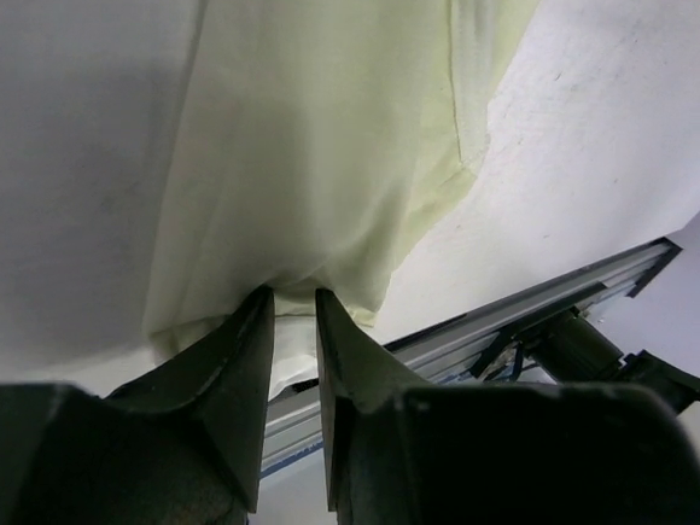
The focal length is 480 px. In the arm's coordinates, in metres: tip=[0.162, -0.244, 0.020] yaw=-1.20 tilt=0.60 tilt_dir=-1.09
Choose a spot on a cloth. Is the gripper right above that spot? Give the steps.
Cloth: at (350, 66)
Going straight down, the gripper lands at: (293, 292)
Offset right in the picture ≈ 0.022 m
Offset up in the picture ≈ 0.067 m
Picture right, in the arm's axes = (cos(yaw), sin(yaw)) = (cos(-1.20), sin(-1.20)) = (0.362, -0.932)
Picture up, in the arm's axes = (-sin(yaw), cos(yaw)) = (0.932, 0.362)
Move = offset right × picture right + offset up × picture up = 0.022 × (0.362, -0.932) + 0.067 × (0.932, 0.362) = (0.070, 0.004) m
Target = tip + move = (0.162, -0.244) + (0.070, 0.004) = (0.232, -0.240) m
Distance to move = √(0.070² + 0.004²) = 0.070 m
Lined up (within 0.02 m)? 0.070 ≥ 0.02, so no
